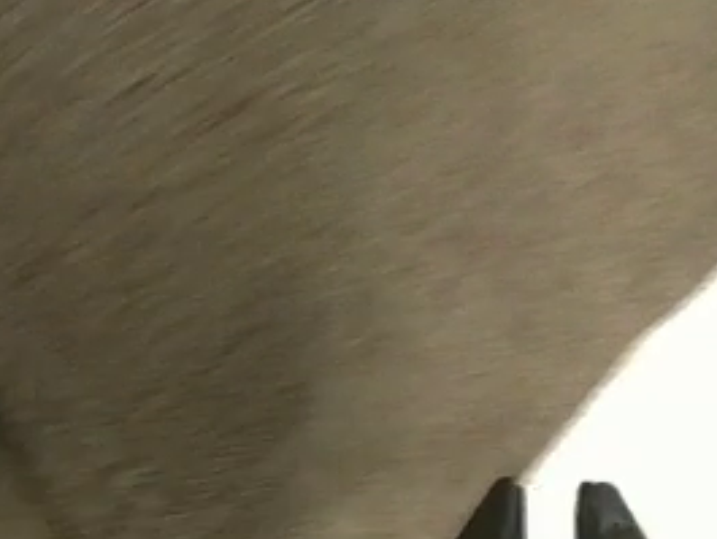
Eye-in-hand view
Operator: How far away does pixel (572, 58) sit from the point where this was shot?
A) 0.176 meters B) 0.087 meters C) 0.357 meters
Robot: A
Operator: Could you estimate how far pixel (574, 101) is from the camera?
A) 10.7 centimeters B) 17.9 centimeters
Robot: B
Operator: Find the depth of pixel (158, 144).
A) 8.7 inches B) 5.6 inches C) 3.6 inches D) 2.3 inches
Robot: B
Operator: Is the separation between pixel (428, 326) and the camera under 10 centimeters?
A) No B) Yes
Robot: A
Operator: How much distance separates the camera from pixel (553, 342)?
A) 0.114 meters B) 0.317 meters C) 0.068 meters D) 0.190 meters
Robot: D
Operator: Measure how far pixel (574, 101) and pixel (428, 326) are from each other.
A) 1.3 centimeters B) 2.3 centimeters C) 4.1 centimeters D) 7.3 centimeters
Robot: C
